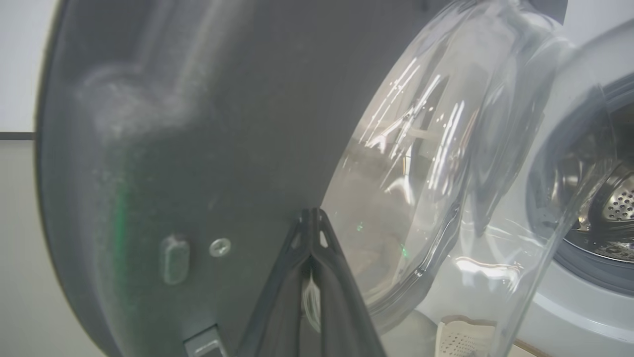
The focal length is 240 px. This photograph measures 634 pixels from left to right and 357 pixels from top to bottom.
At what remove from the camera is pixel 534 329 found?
0.40 m

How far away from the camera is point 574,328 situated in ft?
1.23

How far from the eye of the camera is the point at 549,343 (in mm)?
387

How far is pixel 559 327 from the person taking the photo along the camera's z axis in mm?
385
